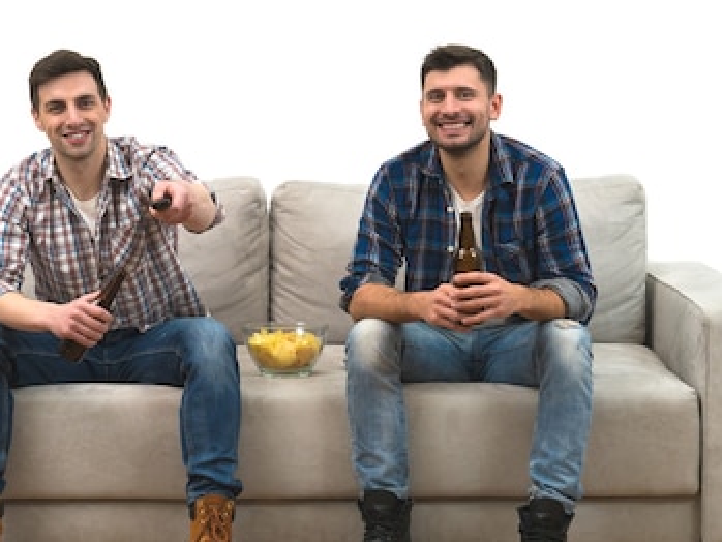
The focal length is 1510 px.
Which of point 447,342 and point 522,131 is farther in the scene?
point 522,131

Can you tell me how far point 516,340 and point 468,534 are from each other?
409mm

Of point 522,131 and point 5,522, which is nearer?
point 5,522

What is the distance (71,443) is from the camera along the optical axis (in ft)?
9.94

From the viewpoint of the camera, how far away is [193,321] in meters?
3.11

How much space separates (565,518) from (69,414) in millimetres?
1001

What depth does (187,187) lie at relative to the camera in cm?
302

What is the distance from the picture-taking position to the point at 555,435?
292 cm

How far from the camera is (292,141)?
159 inches

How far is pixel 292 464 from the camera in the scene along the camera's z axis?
307cm

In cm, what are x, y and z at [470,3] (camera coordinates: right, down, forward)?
(29, -71, 400)

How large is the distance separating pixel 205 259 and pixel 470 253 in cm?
75

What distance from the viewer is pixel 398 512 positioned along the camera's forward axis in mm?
2956

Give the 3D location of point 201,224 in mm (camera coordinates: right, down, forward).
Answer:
(-327, -95, 3078)

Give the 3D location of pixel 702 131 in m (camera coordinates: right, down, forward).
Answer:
(0.92, -0.38, 4.14)

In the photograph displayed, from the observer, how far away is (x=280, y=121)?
4.03 metres

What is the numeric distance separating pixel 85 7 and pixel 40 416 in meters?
1.36

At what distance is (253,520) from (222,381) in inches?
12.9

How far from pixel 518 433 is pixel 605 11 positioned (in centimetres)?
146

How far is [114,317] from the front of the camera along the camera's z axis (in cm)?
317
